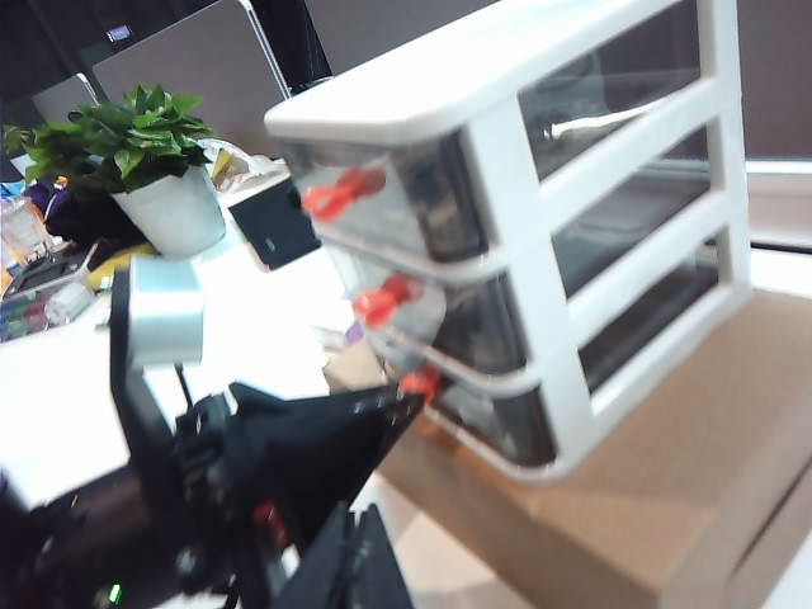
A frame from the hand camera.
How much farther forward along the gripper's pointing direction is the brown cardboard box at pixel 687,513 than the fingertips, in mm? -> 77
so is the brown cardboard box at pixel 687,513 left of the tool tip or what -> No
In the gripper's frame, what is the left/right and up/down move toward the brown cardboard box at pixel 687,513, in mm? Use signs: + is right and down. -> [105, 90]
